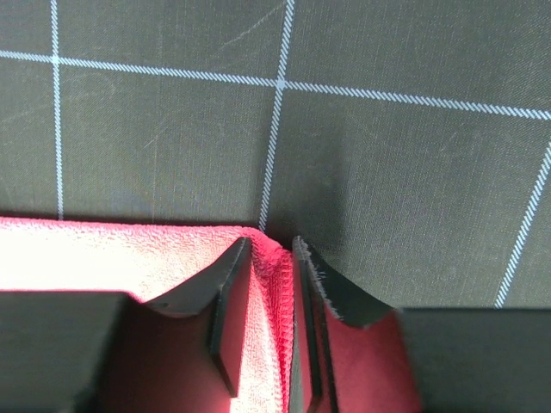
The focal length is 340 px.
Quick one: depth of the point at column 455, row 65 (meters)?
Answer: 0.123 meters
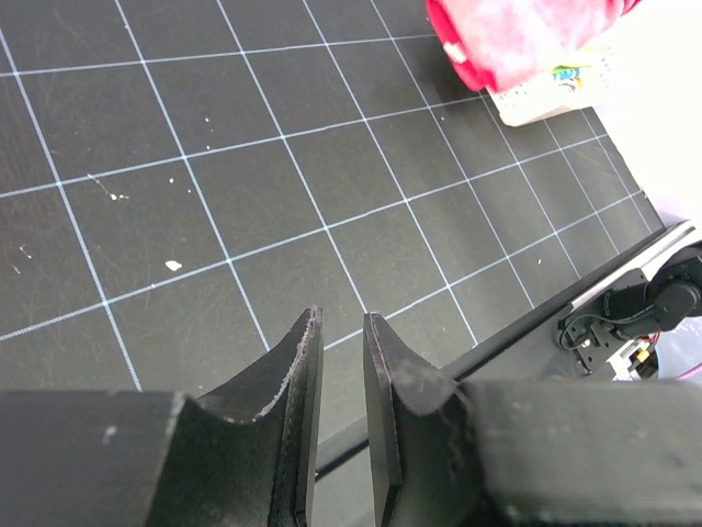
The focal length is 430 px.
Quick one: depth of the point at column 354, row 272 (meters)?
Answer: 0.437 meters
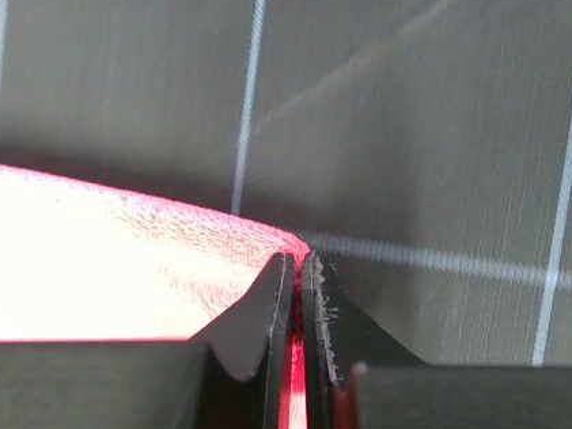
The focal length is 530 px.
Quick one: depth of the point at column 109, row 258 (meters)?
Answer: 0.182 meters
